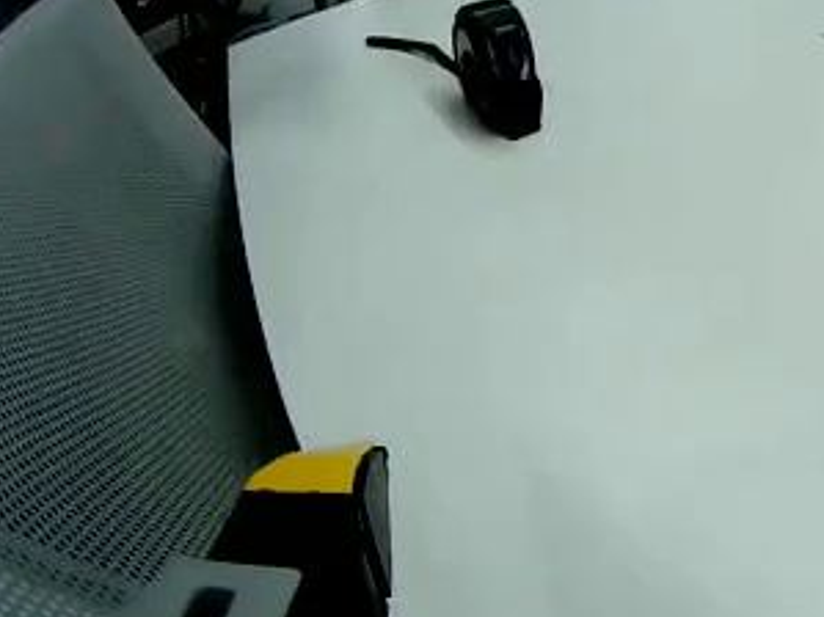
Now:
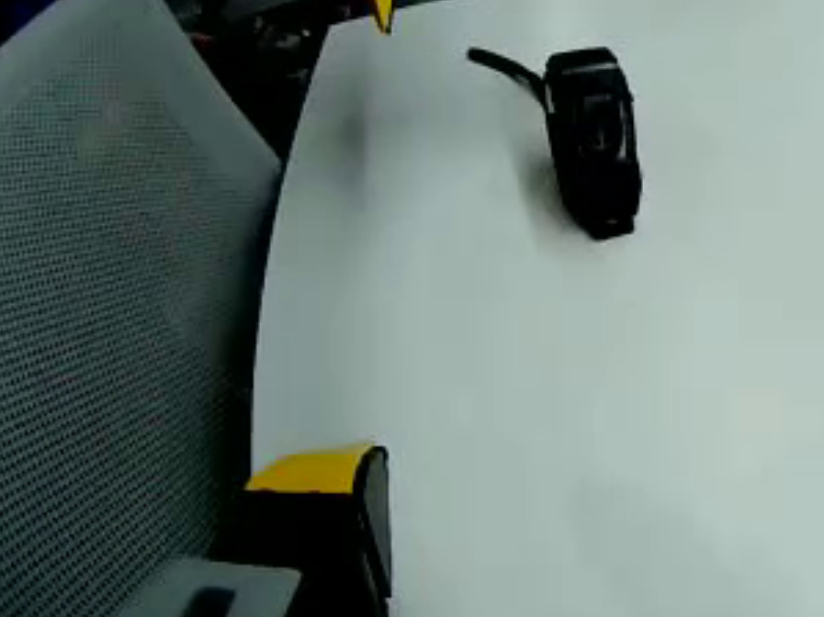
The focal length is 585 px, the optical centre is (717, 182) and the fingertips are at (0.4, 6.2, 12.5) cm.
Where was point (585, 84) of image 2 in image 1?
[493, 20]
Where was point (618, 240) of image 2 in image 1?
[531, 143]
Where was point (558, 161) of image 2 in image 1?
[471, 94]
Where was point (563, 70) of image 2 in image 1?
[473, 13]
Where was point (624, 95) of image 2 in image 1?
[522, 27]
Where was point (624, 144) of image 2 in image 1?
[527, 63]
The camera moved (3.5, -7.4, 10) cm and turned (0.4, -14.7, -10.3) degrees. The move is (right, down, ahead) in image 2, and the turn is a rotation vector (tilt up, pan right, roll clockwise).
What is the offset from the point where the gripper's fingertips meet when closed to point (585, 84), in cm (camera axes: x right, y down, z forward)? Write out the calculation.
Same point in image 1: (493, 20)
Lens distortion: too large to triangulate
Estimated depth ≈ 30.5 cm
Right of the camera ≈ -7.1 cm
Down from the camera ≈ -5.3 cm
Offset = (right, down, depth) − fingertips = (-7.1, -5.3, 30.5) − (0.4, 6.2, 12.5) = (-7.5, -11.5, 18.0) cm
If I closed now, would that point be between the fingertips? no
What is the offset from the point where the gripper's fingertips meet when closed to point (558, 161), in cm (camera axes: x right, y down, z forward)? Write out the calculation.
Same point in image 1: (471, 94)
Lens distortion: too large to triangulate
Estimated depth ≈ 34.6 cm
Right of the camera ≈ -9.7 cm
Down from the camera ≈ -1.3 cm
Offset = (right, down, depth) − fingertips = (-9.7, -1.3, 34.6) − (0.4, 6.2, 12.5) = (-10.1, -7.5, 22.1) cm
If I closed now, would that point be between the fingertips? no
